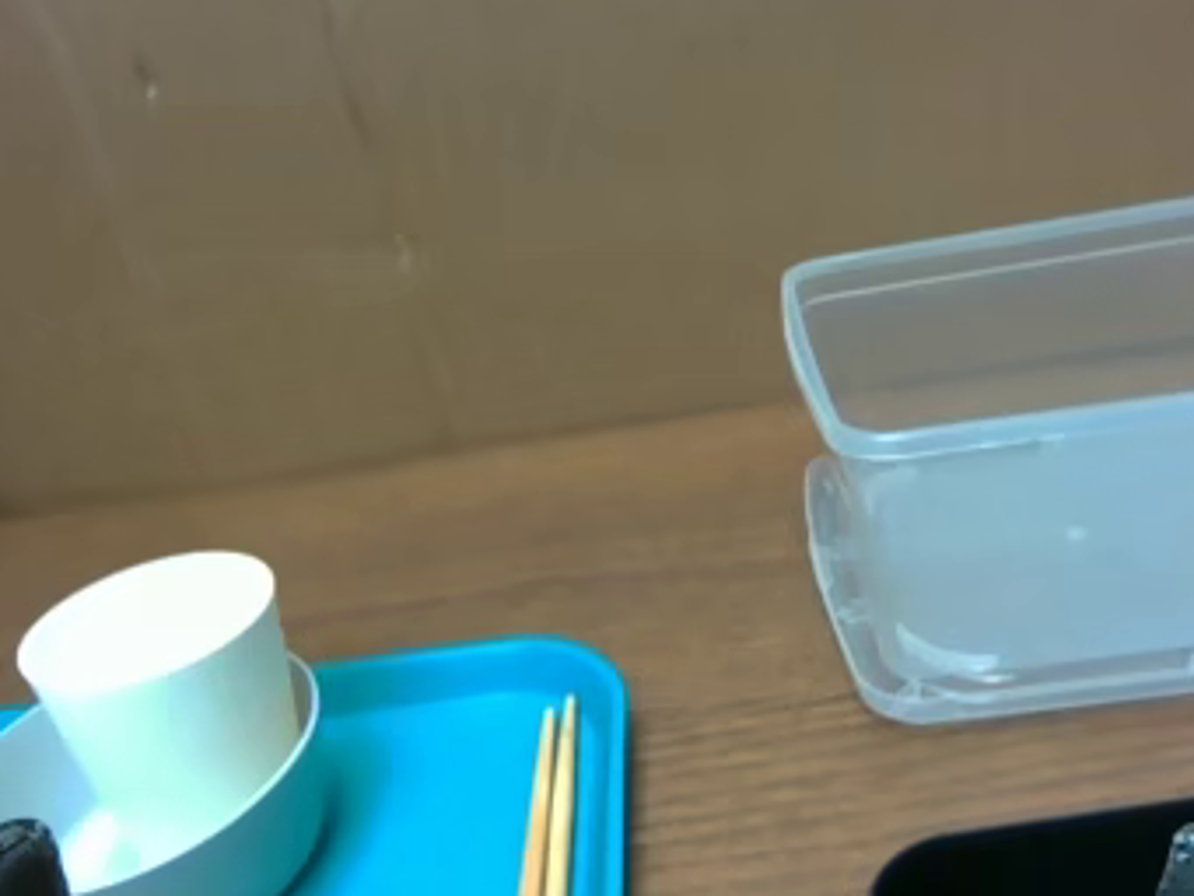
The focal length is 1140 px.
Which image direction, left or right, takes a centred tool toward the cup?
=> Left.
Which side, left or right, should the arm veer to deliberately nudge the cup?
=> Left.
